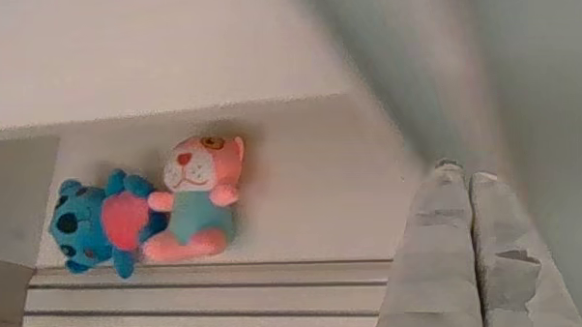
- the surface at (6, 168) z-depth: 40.4 inches
- depth to the surface at (261, 240): 36.3 inches
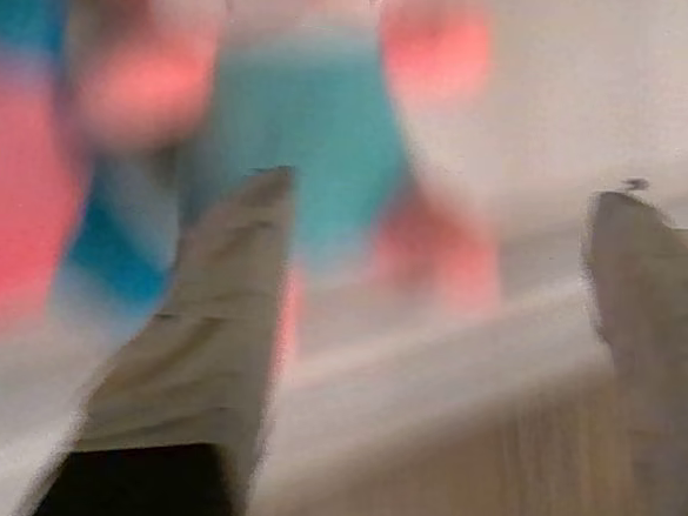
- the pink toy at pixel (294, 37) z-depth: 10.9 inches
- depth to the surface at (175, 49): 10.5 inches
